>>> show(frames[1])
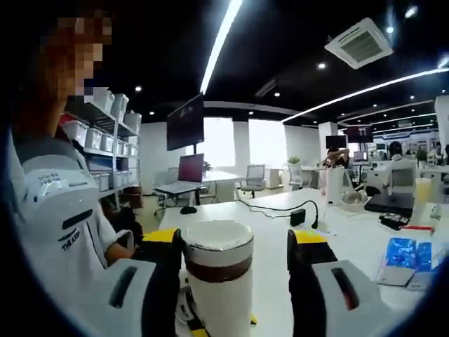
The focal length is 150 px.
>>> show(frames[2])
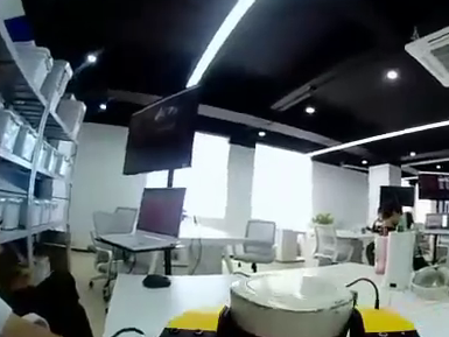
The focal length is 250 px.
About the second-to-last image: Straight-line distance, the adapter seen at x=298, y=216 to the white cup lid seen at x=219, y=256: 57 centimeters.
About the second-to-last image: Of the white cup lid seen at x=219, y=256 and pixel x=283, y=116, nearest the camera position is the white cup lid seen at x=219, y=256.
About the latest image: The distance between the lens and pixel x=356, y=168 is 580 centimeters.
